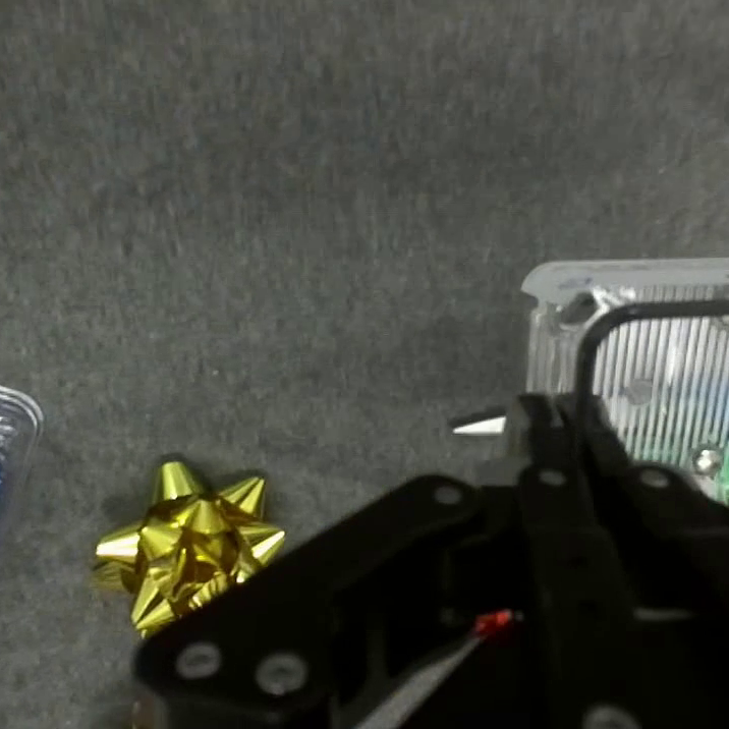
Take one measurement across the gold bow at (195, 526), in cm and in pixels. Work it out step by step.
Real size ~ 6.8 cm
Edges: (99, 581), (263, 488)
Size in the image = sqrt((263 - 99)**2 + (581 - 488)**2) = 189 px
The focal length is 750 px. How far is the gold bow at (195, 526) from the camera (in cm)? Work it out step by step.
Distance = focal length * real size / size in the image = 750 * 6.8 / 189 = 27.0 cm
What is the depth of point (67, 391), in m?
0.25
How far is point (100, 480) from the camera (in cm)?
26.8
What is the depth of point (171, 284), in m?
0.25
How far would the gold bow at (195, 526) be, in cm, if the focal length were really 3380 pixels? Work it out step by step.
Distance = focal length * real size / size in the image = 3380 * 6.8 / 189 = 121.6 cm
